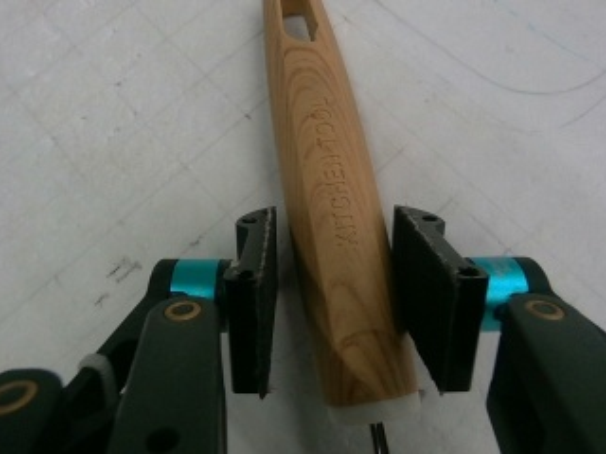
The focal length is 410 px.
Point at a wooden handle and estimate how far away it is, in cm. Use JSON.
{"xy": [364, 358], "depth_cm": 7.8}
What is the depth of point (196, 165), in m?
0.118
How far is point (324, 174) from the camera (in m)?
0.089
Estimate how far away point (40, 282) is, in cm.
11.2
